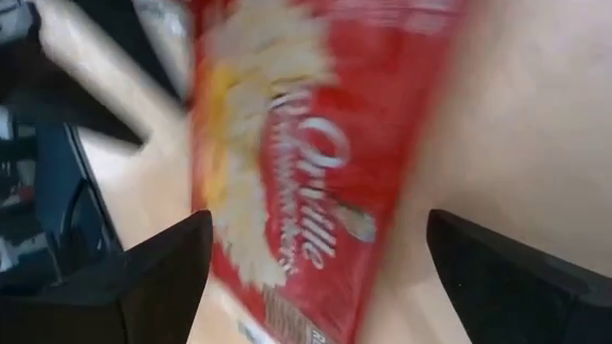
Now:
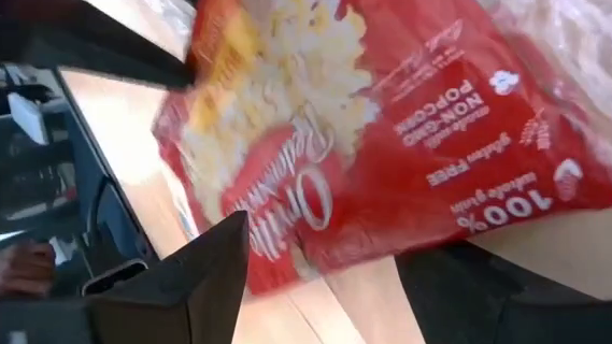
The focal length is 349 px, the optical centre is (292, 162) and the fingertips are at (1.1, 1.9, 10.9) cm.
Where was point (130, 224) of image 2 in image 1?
[106, 227]
